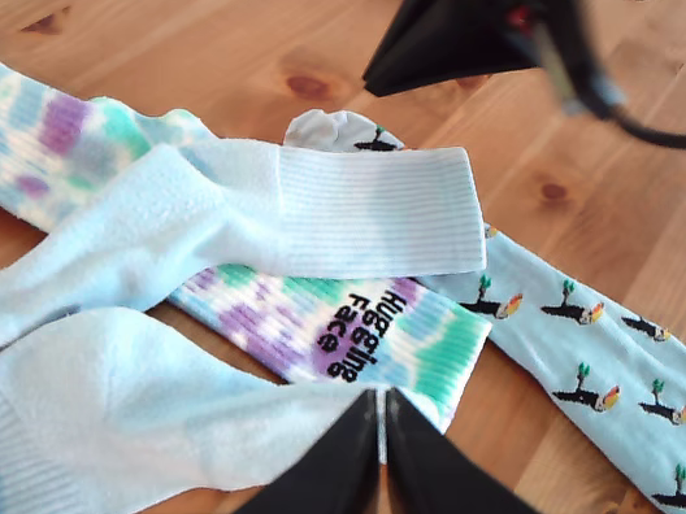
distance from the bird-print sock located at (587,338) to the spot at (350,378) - 0.123 meters.
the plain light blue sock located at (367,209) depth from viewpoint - 0.284 meters.
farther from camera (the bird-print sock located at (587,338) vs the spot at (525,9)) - The bird-print sock located at (587,338).
